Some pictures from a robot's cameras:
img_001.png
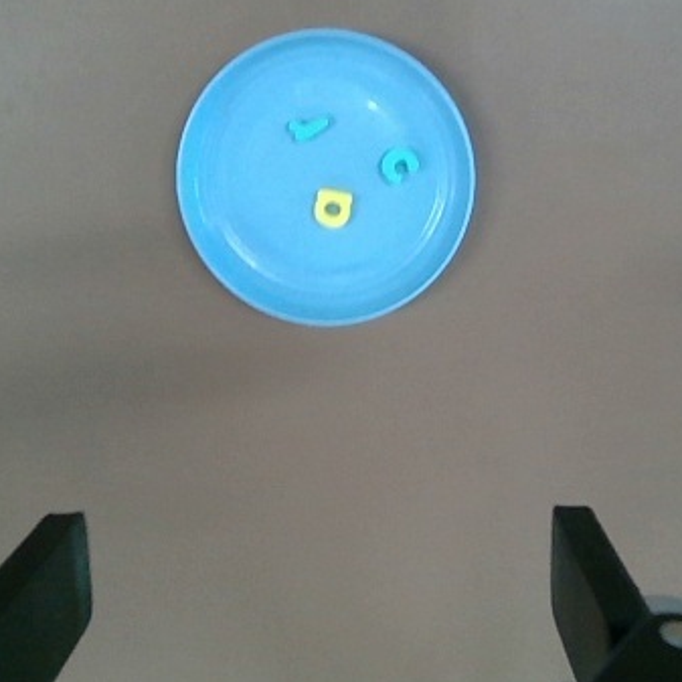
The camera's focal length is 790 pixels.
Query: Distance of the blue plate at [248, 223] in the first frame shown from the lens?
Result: About 541 millimetres.
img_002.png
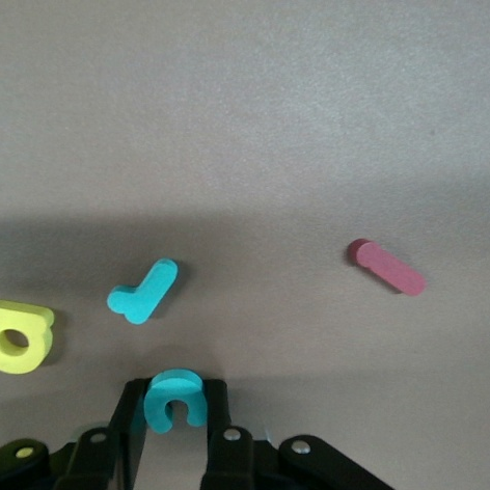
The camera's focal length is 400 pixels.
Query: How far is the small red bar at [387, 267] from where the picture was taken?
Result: About 142 millimetres.
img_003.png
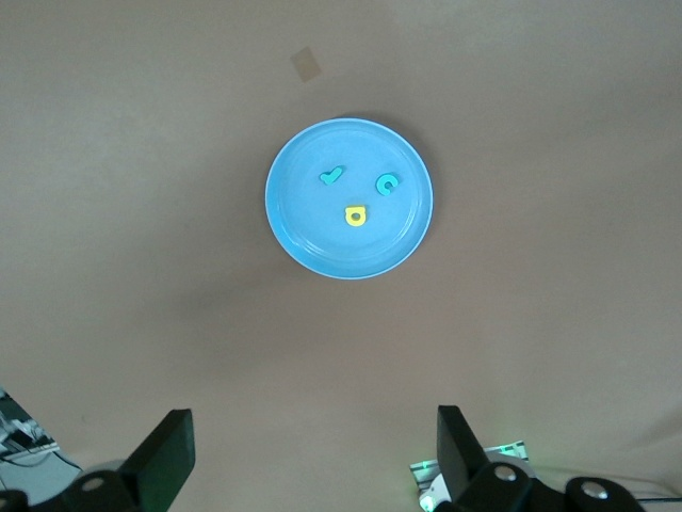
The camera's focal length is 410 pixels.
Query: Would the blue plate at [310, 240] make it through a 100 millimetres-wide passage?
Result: No.
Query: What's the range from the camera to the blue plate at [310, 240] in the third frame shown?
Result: About 526 millimetres.
